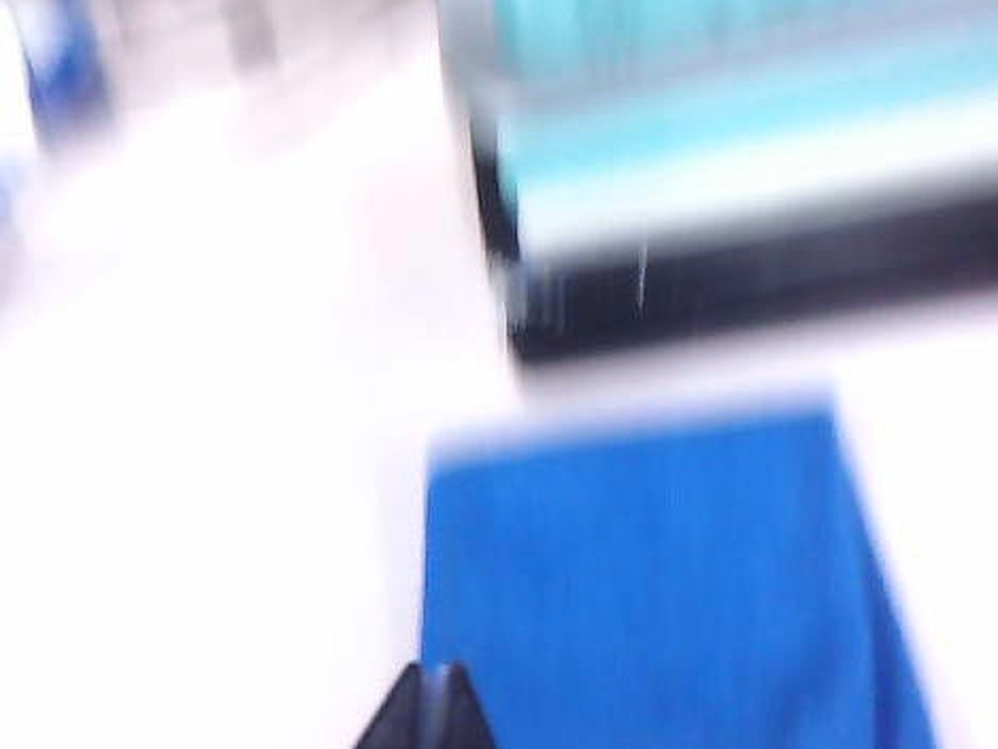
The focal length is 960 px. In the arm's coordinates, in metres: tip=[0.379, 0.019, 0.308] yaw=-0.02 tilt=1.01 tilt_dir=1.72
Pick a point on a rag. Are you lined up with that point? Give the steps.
Rag: at (650, 624)
Where the gripper would land if lowered straight down: (700, 732)
Offset right in the image ~ -0.016 m
Offset up in the image ~ 0.035 m
Image right, in the arm's axes = (cos(yaw), sin(yaw)) = (cos(-0.02), sin(-0.02)) = (1.000, -0.020)
Image up, in the arm's axes = (-sin(yaw), cos(yaw)) = (0.020, 1.000)
Move = offset right * image right + offset up * image up = -0.016 * (1.000, -0.020) + 0.035 * (0.020, 1.000) = (-0.015, 0.035) m
Target = tip + move = (0.379, 0.019) + (-0.015, 0.035) = (0.364, 0.054) m
Distance to move = sqrt((-0.015)**2 + 0.035**2) = 0.038 m
Lined up (within 0.02 m)? 0.038 >= 0.02, so no
